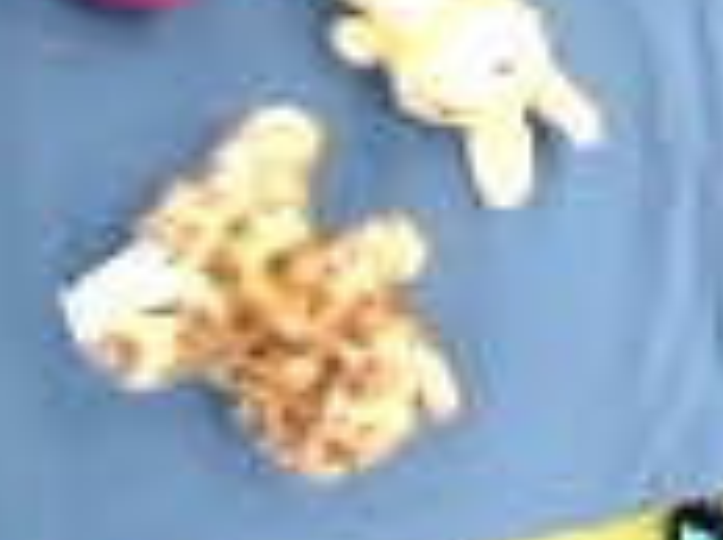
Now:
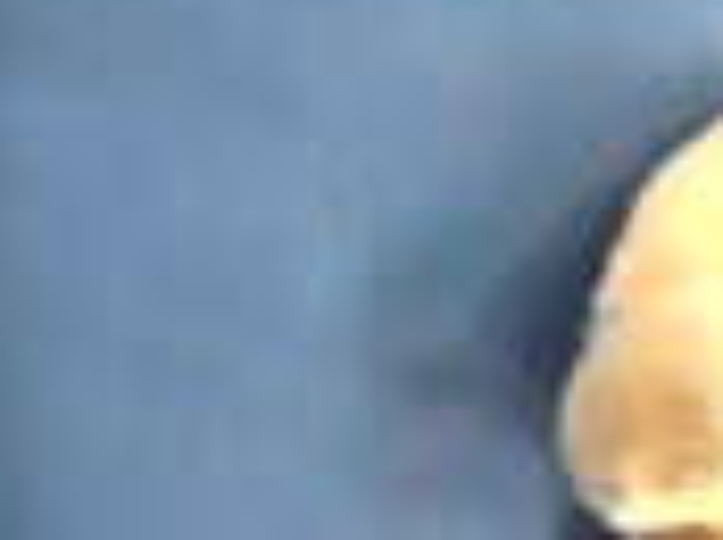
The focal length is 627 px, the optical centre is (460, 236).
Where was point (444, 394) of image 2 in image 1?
[271, 15]
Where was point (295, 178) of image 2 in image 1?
out of view
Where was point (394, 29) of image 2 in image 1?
out of view
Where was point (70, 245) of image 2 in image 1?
out of view
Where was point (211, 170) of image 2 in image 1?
out of view
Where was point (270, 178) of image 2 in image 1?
out of view
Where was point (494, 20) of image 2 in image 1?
out of view
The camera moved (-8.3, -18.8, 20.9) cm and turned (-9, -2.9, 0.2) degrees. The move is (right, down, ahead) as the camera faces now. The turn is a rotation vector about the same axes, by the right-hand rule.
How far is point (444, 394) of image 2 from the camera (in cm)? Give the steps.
Same point in image 1: (271, 15)
Lens distortion: too large to triangulate
Estimated depth ≈ 8.8 cm
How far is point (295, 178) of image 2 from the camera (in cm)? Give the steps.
Same point in image 1: out of view, so can't triangulate
Estimated depth ≈ 7.6 cm
